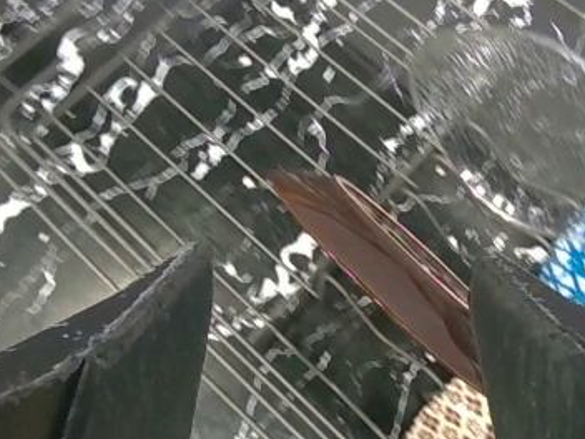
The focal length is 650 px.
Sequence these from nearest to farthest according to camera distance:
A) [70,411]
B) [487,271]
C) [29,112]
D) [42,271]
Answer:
[70,411] → [487,271] → [42,271] → [29,112]

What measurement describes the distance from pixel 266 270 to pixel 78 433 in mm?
332

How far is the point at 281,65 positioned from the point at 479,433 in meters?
0.267

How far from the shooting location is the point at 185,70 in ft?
1.489

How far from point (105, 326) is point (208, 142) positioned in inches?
13.61

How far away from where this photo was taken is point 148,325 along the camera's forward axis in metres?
0.105

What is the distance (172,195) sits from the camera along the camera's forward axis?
1.406 feet

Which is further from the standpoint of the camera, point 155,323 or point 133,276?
point 133,276

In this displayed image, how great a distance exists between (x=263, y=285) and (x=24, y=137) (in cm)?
19.1

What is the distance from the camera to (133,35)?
1.521 feet

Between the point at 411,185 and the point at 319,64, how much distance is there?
10.8cm

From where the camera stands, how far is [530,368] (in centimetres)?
9.9

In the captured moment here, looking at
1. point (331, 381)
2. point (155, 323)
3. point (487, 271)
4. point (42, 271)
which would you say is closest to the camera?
point (155, 323)

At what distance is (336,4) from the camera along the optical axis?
0.464 metres

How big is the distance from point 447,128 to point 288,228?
127mm

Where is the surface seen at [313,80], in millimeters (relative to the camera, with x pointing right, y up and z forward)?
(15, 96, 448)

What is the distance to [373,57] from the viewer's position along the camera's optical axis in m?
0.451

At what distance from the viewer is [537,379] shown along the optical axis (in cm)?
9.6

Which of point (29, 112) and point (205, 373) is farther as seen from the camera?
point (29, 112)

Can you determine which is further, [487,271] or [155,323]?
[487,271]

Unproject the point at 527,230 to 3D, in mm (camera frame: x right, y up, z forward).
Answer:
(152, -7, 411)

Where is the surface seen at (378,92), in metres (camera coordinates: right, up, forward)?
(0.059, 0.088, 0.443)

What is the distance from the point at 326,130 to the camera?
0.437 metres
